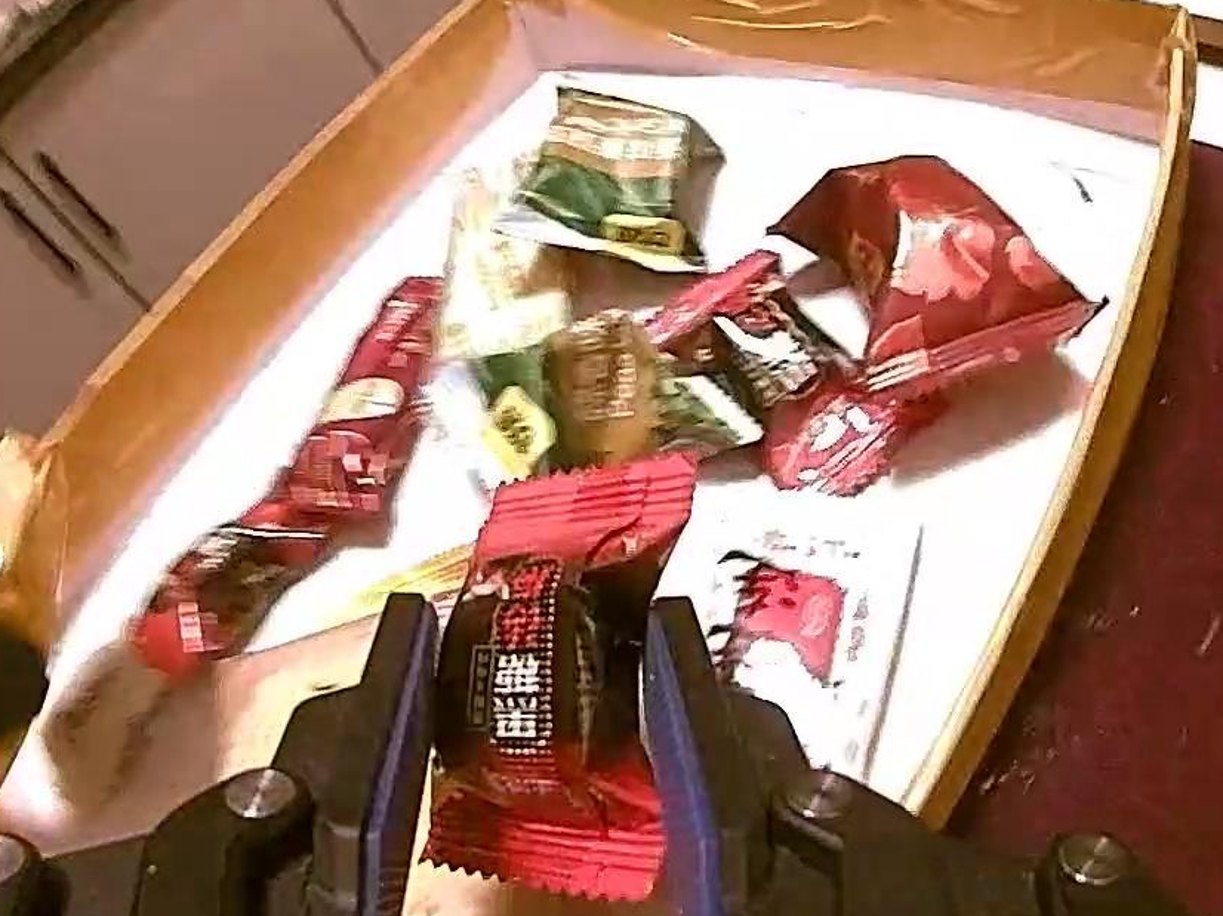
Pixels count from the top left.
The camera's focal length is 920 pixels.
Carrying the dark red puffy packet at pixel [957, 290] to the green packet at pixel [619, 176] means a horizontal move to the left in the frame.
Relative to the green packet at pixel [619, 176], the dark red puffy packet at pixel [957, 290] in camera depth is closer.
